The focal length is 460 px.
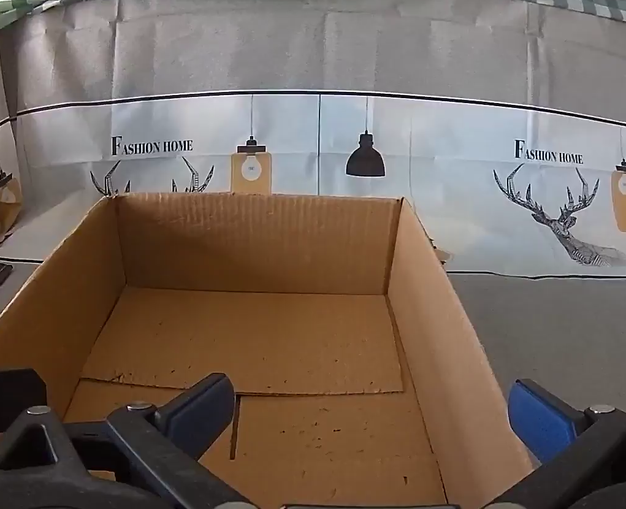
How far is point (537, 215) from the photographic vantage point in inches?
25.20

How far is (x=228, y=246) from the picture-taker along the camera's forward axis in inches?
16.47

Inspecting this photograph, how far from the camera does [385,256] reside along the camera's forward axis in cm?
42.4

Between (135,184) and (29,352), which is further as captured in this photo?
(135,184)

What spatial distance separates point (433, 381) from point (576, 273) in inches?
14.22

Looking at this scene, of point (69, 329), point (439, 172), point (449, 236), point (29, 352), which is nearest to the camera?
point (29, 352)

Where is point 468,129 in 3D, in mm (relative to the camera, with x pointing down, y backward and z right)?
(-192, -645, 229)

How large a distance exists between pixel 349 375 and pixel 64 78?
23.59 inches

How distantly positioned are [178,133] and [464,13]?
46.6cm

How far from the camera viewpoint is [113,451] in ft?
0.263

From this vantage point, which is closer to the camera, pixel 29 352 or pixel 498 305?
pixel 29 352

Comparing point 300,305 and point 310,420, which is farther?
point 300,305

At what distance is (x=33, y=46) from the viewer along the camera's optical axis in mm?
569

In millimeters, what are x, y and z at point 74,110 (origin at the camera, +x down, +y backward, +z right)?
(-216, -600, -364)

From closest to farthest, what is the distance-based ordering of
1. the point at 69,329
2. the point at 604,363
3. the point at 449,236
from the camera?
the point at 69,329 → the point at 604,363 → the point at 449,236

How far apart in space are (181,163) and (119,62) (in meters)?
0.190

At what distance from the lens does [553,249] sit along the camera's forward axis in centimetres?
57.5

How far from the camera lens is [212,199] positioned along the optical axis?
39.5cm

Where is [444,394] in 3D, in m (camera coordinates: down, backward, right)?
(0.086, -0.266, 0.080)

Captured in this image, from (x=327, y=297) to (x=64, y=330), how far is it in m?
0.243

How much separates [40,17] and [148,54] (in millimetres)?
211

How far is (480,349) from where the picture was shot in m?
0.218

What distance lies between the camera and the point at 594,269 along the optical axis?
54.0 cm
